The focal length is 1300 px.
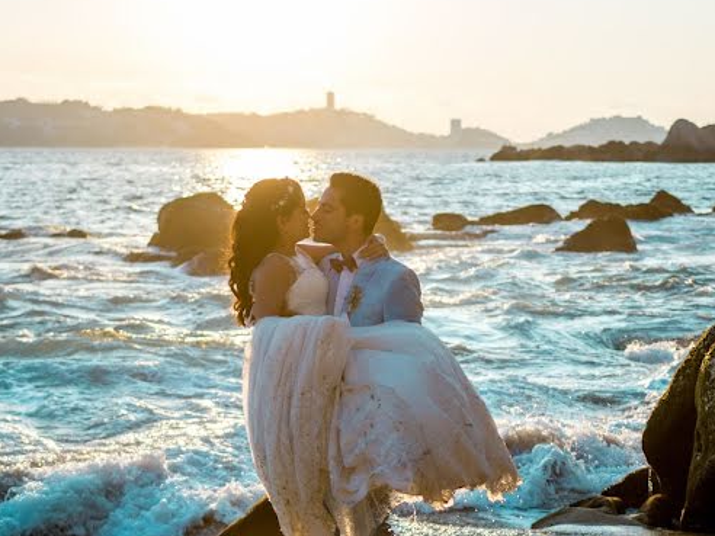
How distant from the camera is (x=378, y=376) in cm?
462

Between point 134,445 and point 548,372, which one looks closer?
point 134,445

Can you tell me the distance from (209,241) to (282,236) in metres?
24.9

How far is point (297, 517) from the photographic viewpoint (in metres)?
4.75

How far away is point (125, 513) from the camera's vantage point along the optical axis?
9367 millimetres

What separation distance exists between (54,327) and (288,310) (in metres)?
13.4

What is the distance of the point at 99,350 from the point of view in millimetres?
15376

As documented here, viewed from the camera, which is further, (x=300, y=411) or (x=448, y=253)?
(x=448, y=253)

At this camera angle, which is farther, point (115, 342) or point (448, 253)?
point (448, 253)

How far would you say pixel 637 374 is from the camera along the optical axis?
1458cm

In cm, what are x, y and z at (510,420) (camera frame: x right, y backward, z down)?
(136, -1156, 135)

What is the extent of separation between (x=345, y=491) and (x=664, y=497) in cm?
410

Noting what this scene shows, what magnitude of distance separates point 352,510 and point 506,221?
35.5 meters

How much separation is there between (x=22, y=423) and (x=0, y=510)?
258 cm

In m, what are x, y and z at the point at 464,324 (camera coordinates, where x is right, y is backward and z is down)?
(1.51, -18.49, 0.80)

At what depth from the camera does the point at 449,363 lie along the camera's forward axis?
474cm

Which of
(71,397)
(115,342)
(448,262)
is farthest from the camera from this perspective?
(448,262)

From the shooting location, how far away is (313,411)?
463cm

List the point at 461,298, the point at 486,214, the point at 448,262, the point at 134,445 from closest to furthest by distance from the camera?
the point at 134,445, the point at 461,298, the point at 448,262, the point at 486,214

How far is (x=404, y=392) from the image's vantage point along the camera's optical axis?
4.58 meters

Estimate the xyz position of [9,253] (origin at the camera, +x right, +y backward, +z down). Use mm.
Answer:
(-8207, -30686, -342)

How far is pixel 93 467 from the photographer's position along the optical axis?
9.92 meters

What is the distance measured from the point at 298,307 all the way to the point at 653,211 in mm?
37316
